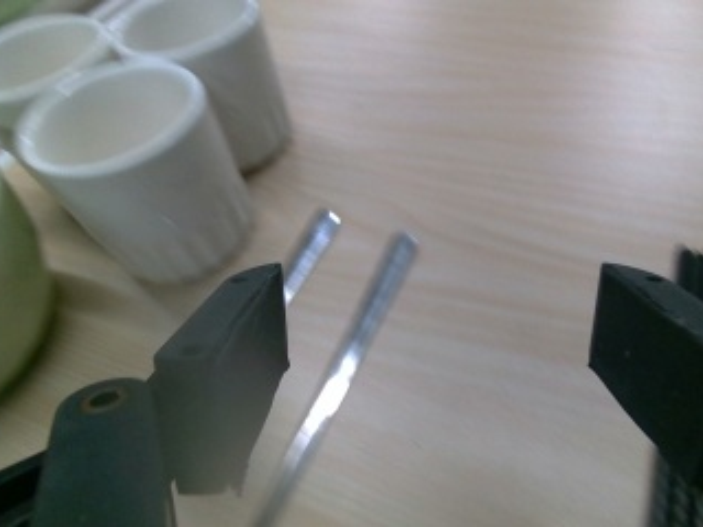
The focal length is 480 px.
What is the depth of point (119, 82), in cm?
18.6
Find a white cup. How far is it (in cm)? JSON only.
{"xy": [165, 167], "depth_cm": 16.1}
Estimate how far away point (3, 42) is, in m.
0.210
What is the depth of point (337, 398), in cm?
17.4
